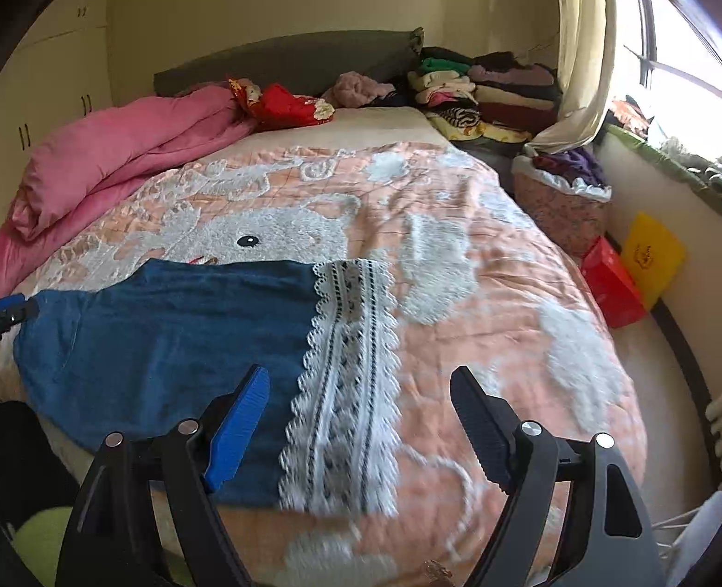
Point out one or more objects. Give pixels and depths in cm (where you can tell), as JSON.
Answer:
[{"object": "white lace hem", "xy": [348, 362]}, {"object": "laundry basket", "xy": [562, 204], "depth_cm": 102.4}, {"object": "pants", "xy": [176, 325], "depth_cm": 22.8}]

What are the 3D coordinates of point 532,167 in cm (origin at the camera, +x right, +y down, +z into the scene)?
(85.1, -62.8, 112.6)

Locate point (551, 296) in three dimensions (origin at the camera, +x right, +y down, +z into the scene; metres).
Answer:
(0.209, 0.003, 0.262)

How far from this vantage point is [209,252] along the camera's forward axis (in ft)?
1.081

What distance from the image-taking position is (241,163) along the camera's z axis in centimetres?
59.4

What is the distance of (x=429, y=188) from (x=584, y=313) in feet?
1.022

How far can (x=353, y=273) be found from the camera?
0.247 meters

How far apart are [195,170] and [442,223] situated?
58.5 centimetres

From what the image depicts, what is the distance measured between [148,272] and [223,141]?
2.656ft

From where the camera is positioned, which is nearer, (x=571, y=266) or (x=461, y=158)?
(x=571, y=266)

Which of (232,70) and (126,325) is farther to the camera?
(232,70)

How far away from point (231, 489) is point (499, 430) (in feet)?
0.542

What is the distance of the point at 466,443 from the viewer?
0.165 m

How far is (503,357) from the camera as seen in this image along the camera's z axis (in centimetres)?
21.2

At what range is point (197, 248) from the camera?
1.106 feet

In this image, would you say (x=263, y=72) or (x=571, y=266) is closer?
(x=571, y=266)

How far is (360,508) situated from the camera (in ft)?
0.426

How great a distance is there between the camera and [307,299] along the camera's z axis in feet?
0.804
